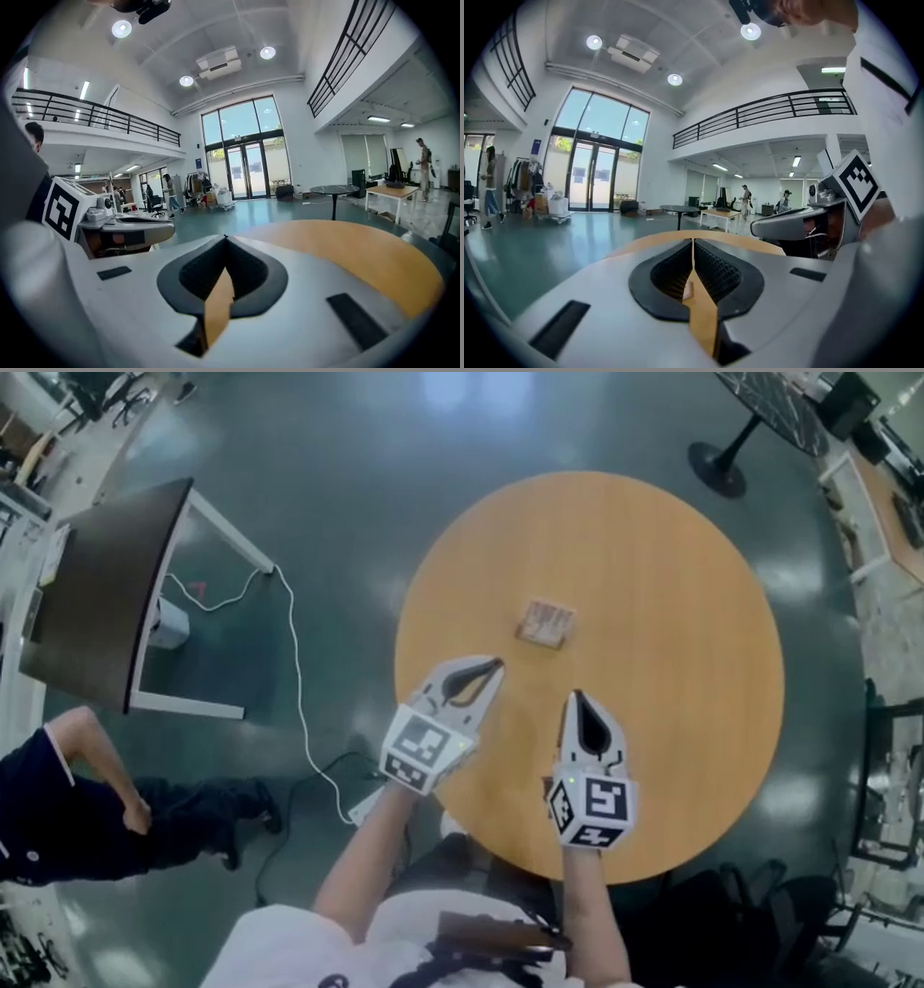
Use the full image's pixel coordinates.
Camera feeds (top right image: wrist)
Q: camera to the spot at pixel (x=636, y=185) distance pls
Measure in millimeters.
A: 3874 millimeters
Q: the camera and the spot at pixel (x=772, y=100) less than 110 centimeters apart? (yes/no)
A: no
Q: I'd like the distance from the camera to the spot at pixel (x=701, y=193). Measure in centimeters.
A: 619.5 centimeters
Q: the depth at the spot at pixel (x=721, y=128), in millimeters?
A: 2923 millimeters
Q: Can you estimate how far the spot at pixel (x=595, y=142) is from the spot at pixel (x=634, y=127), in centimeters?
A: 156.2 centimeters
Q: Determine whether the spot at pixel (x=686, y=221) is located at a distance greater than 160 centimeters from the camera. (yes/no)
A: yes
